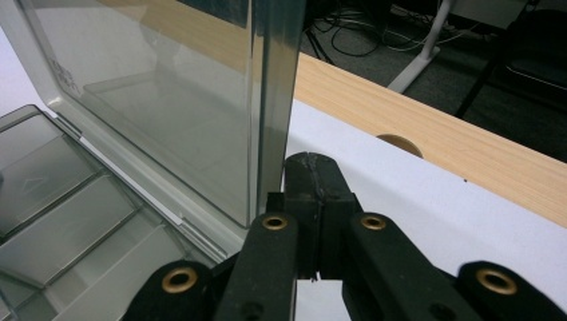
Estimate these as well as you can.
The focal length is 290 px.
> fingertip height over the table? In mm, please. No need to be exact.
about 79 millimetres
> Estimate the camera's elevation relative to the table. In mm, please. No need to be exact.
about 170 millimetres
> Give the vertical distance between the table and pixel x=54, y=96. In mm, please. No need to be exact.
about 37 millimetres
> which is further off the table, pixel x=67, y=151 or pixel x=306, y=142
pixel x=67, y=151
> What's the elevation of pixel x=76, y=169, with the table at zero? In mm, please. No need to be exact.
about 16 millimetres
